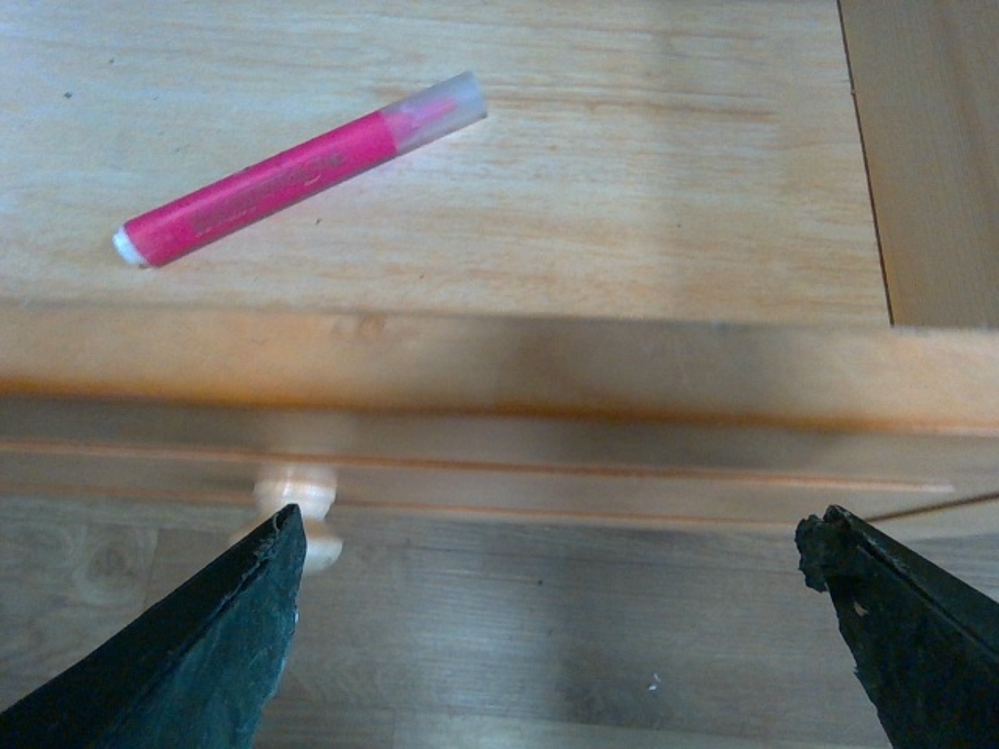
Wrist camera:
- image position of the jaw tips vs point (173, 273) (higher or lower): lower
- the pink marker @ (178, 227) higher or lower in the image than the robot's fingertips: higher
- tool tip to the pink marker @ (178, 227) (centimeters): 16
